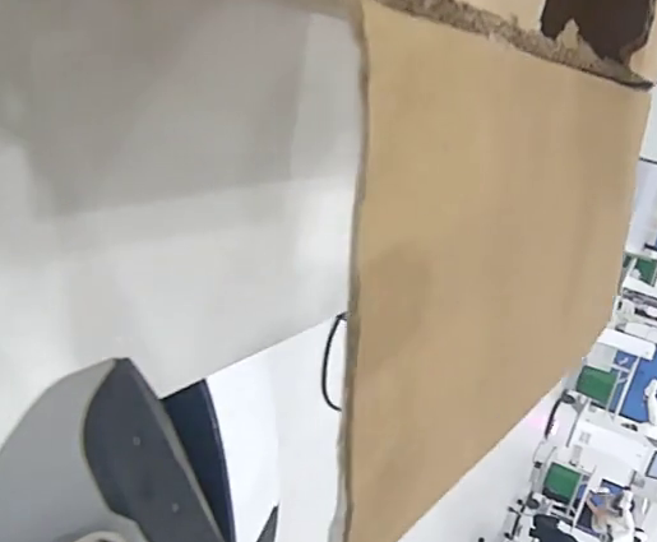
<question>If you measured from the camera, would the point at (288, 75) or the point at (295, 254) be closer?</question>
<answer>the point at (288, 75)</answer>
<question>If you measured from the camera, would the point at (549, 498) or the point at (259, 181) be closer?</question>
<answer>the point at (259, 181)</answer>
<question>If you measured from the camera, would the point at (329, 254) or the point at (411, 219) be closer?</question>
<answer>the point at (411, 219)</answer>
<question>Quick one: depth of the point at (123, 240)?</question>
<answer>Its depth is about 28.3 cm.</answer>
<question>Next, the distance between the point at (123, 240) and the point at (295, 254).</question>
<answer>About 12.9 cm.</answer>
